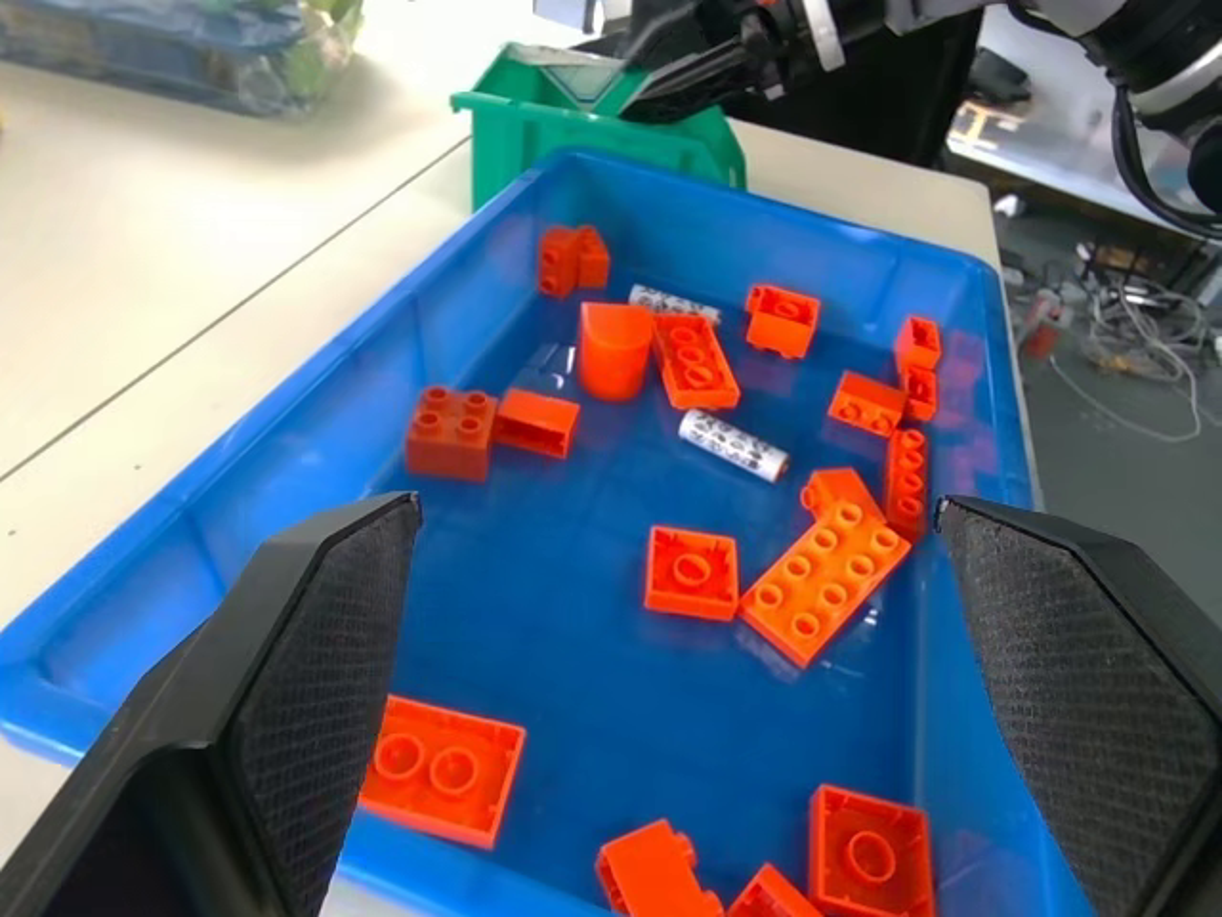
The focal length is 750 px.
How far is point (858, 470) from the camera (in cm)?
31.4
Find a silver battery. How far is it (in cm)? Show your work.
Location: (718, 438)
Endpoints: (682, 419), (783, 470)
Apparent span = √((783 − 682)² + (470 − 419)²) = 113 px
Real span ≈ 4.5 cm
Distance = focal length × real span / apparent span = 750 × 4.5 / 113 = 29.9 cm
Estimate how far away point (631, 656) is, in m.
0.23
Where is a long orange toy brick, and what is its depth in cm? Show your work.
Location: (812, 591)
Endpoints: (791, 549), (856, 608)
Apparent span = √((856 − 791)² + (608 − 549)²) = 88 px
Real span ≈ 2.8 cm
Distance = focal length × real span / apparent span = 750 × 2.8 / 88 = 23.9 cm
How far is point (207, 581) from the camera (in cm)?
19.6
